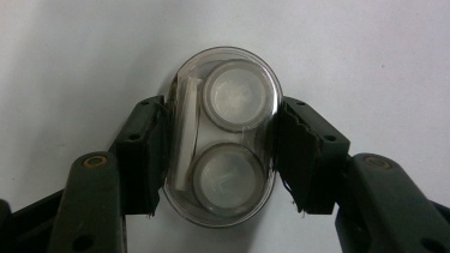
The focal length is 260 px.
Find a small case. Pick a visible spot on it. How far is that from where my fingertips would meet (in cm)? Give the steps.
Where the fingertips would meet: at (217, 126), depth ≈ 11.4 cm
Small case: at (221, 137), depth ≈ 8.3 cm
Ahead = object depth - fingertip depth = 8.3 - 11.4 = -3.1 cm
Right of the fingertips ≈ -0.1 cm
Down from the fingertips ≈ 0.1 cm
Distance = √(ahead² + right² + down²) = √((-3.1)² + (-0.1)² + 0.1²) = 3.1 cm
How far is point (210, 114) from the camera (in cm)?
8.1
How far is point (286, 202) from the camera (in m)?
0.107
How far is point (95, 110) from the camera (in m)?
0.107
